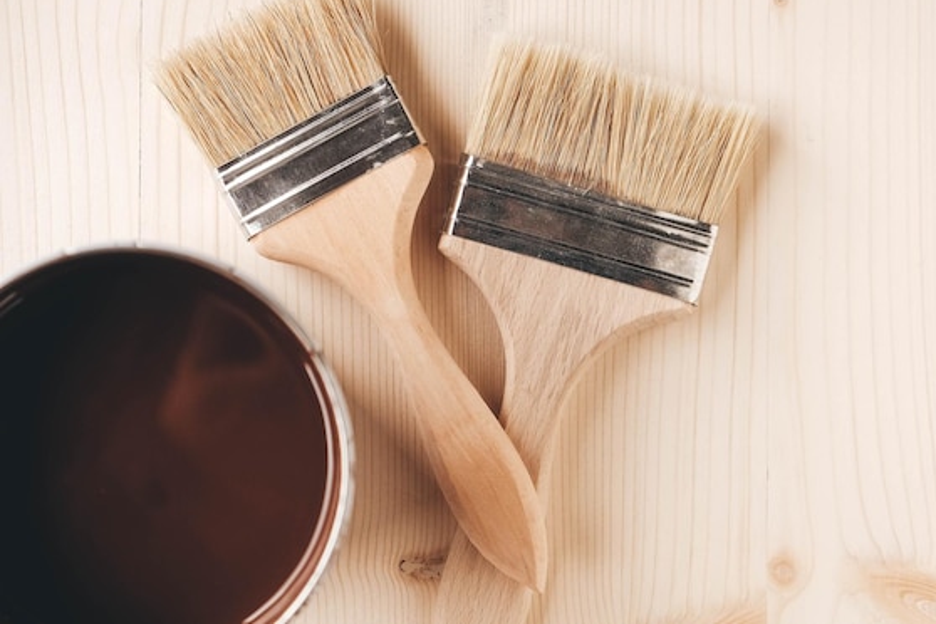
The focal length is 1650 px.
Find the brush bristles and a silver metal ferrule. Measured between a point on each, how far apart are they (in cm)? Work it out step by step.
Brush bristles: pixel (611, 131), depth ≈ 62.5 cm
Silver metal ferrule: pixel (579, 230), depth ≈ 62.4 cm
Difference across the image ≈ 3.9 cm
Depth difference = 62.5 − 62.4 = 0.1 cm
Straight-line distance = √(difference across the image² + depth difference²) = √(3.9² + 0.1²) = 3.9 cm
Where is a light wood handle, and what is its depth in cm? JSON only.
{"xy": [428, 368], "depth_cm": 60.8}
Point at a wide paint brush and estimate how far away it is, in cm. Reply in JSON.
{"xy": [349, 220], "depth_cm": 61.0}
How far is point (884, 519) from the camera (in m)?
0.652
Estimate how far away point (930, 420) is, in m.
0.654
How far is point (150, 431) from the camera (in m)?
0.584
